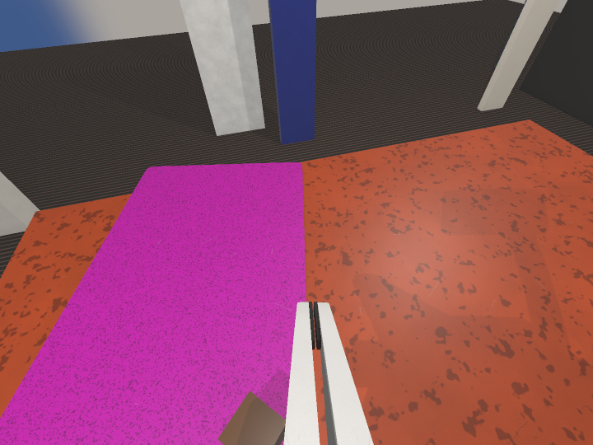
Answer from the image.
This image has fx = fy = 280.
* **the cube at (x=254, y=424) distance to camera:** 16.3 cm
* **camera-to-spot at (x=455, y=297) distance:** 24.4 cm
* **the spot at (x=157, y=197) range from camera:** 34.5 cm
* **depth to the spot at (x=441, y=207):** 31.9 cm
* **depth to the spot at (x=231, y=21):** 142.6 cm
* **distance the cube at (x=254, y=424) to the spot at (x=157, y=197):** 27.8 cm
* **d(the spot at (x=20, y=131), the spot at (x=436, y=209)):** 279.7 cm
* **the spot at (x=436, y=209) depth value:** 31.7 cm
